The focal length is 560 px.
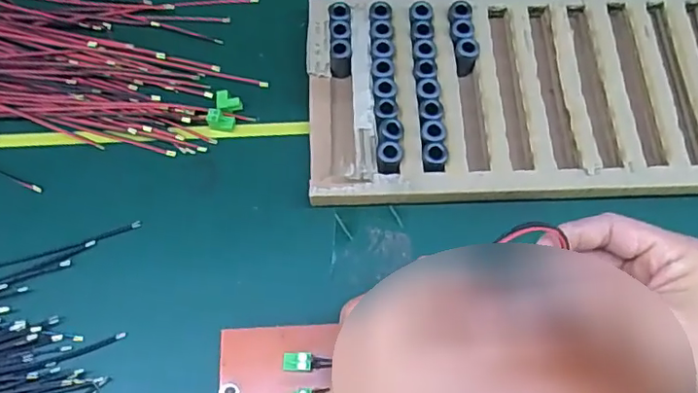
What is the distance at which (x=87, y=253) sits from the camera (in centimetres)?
38.8

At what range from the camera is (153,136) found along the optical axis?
421 mm

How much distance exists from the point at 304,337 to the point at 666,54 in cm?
34.7

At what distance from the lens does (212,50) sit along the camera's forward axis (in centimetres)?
45.5

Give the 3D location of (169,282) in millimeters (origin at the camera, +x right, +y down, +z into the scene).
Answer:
(-124, 60, 386)

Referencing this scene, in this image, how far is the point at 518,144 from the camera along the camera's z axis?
41.4 cm

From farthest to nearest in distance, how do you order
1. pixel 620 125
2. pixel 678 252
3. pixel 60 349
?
pixel 620 125
pixel 60 349
pixel 678 252

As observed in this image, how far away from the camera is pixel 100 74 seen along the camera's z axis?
435 millimetres

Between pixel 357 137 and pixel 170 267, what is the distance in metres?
0.159

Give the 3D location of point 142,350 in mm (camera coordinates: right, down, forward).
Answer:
(-136, 101, 366)

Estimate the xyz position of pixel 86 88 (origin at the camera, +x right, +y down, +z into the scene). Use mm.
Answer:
(-202, -83, 428)

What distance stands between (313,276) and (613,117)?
24.8 cm

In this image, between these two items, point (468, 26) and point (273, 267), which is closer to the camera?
point (273, 267)

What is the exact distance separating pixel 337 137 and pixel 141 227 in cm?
15.7

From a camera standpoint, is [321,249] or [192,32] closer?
[321,249]

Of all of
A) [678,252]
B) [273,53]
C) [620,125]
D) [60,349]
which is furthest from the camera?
[273,53]

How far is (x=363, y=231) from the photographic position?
1.312ft

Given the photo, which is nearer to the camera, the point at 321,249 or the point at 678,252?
the point at 678,252

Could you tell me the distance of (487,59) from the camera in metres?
0.428

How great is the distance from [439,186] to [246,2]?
23.6cm

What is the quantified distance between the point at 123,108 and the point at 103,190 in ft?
0.216

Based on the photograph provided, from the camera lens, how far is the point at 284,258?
15.42 inches

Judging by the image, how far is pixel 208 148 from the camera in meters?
0.420
